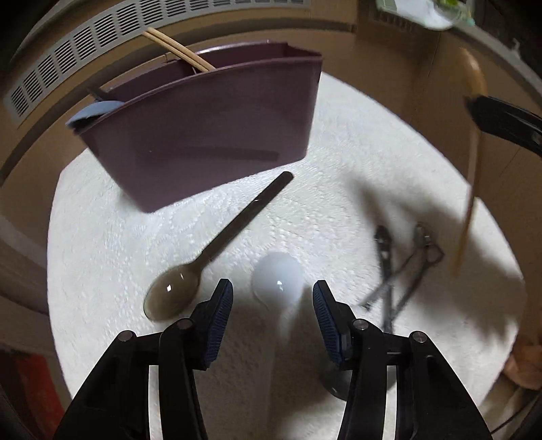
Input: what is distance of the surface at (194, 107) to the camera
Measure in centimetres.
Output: approximately 10.8 cm
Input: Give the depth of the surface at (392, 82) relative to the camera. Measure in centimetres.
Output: approximately 49.1 cm
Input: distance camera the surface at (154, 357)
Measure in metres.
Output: approximately 0.060 m
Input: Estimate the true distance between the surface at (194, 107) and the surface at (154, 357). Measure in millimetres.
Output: approximately 135 mm
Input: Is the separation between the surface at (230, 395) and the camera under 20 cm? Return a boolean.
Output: true
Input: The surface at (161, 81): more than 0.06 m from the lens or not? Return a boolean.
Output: true
